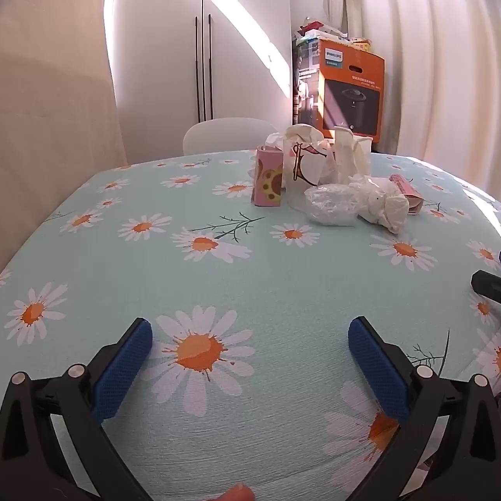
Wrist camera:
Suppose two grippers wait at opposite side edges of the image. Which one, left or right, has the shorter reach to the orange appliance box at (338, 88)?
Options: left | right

right

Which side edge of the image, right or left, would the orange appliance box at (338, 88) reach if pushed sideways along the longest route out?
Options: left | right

left

